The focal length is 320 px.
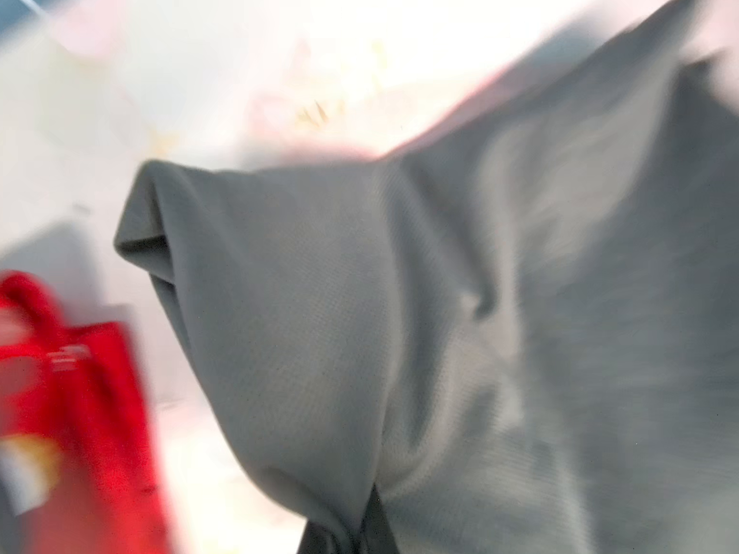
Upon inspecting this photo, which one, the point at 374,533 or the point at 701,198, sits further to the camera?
the point at 701,198

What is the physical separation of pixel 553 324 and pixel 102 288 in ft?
0.754

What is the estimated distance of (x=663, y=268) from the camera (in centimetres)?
11.7

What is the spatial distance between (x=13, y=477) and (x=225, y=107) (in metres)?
0.197

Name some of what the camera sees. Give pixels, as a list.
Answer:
- grey t-shirt (444,316)

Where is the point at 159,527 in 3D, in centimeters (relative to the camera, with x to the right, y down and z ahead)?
(-11.0, 12.2, 15.0)

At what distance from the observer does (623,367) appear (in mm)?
109

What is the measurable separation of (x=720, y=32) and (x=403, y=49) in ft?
0.420

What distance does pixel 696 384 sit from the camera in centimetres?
10.5

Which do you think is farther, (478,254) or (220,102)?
(220,102)

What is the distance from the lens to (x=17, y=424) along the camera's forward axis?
0.425ft

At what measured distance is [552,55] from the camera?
0.166m

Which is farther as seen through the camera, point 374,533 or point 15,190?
point 15,190

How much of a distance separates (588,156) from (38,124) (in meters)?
0.305

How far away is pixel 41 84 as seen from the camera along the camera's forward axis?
20.1cm

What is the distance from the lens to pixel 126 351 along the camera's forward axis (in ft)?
0.544

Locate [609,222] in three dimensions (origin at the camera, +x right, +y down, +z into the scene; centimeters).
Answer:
(8.5, -1.8, 12.5)

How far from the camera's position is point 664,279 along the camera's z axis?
116 millimetres
